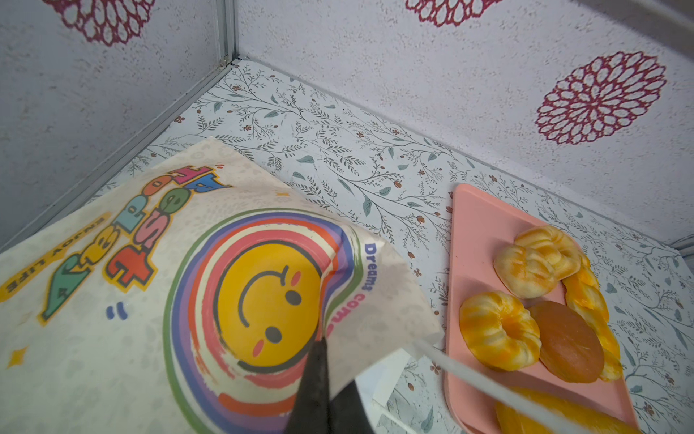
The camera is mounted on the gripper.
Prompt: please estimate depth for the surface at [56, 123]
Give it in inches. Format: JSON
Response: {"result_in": 11.9}

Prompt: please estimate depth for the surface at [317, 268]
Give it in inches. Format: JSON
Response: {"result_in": 5.1}

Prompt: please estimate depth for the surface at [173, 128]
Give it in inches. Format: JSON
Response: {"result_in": 15.2}

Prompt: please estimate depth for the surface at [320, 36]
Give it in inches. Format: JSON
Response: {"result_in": 20.0}

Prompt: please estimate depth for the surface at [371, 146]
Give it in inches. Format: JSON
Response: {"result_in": 19.3}

